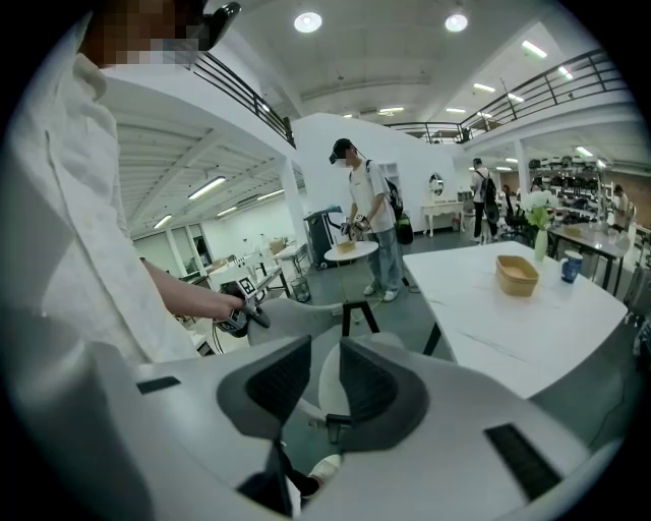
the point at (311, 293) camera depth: 2.12 m
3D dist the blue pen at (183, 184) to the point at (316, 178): no blue pen visible
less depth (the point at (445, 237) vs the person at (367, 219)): the person at (367, 219)
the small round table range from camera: 1.27 m
